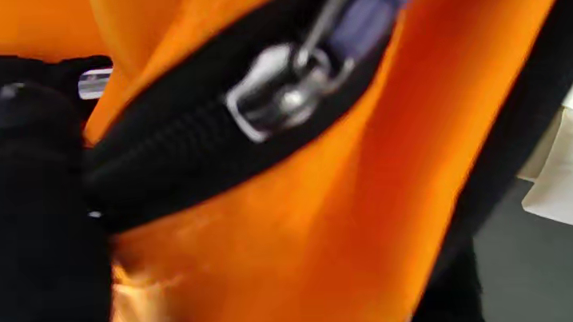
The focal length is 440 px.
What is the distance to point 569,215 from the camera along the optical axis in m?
0.560

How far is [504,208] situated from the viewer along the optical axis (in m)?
0.607

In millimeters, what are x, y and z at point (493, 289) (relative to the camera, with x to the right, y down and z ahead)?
(250, 157, 562)

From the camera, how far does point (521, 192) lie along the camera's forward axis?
607 millimetres

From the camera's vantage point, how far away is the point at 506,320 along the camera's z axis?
539mm

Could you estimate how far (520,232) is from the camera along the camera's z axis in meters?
0.582

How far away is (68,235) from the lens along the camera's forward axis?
6.3 centimetres

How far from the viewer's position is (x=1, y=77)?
157 millimetres

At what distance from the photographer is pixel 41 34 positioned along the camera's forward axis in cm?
17.5

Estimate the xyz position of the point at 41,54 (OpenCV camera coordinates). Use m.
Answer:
(-0.103, -0.045, 0.174)

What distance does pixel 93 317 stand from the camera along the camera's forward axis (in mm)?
58
